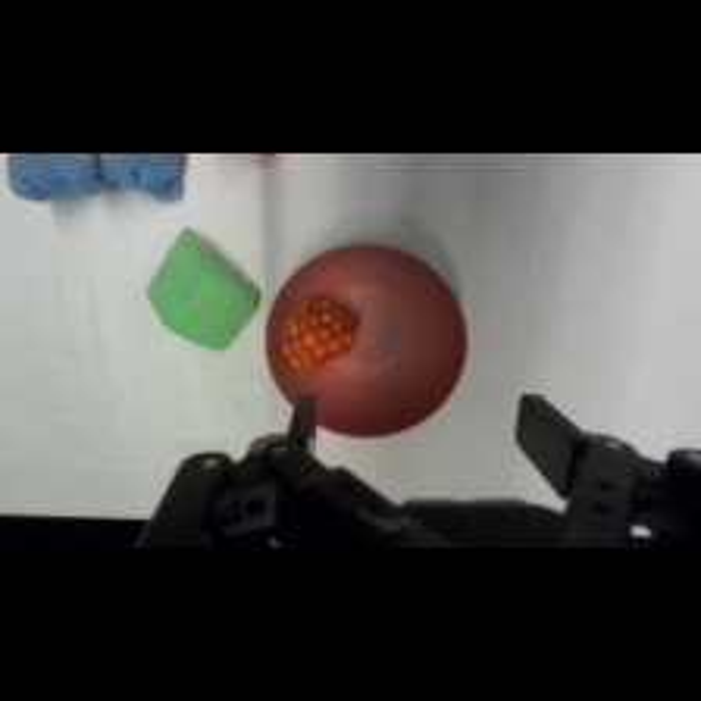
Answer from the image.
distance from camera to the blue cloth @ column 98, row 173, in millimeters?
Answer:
317 mm.
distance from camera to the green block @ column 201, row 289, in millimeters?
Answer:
339 mm.
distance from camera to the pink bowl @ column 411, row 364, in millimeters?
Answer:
375 mm.
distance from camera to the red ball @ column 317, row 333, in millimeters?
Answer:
329 mm.
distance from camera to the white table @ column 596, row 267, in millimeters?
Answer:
349 mm.
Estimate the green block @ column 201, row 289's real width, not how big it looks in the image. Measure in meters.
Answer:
0.09 m.
